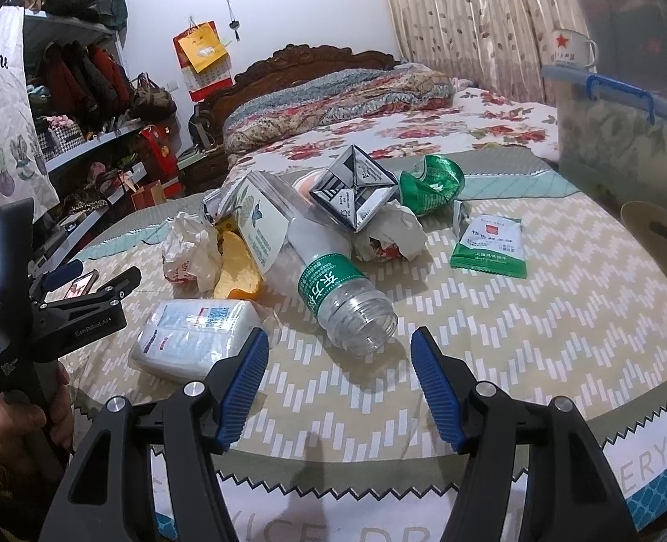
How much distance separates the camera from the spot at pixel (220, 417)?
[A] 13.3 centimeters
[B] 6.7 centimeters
B
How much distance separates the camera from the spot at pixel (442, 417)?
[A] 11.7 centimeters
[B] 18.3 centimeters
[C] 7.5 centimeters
C
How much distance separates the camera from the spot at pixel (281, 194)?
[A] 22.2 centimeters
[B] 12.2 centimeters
A
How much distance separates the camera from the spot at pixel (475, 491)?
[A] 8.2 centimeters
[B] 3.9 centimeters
B
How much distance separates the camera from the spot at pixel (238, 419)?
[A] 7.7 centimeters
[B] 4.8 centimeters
A
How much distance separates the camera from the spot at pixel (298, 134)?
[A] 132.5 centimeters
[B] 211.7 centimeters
A
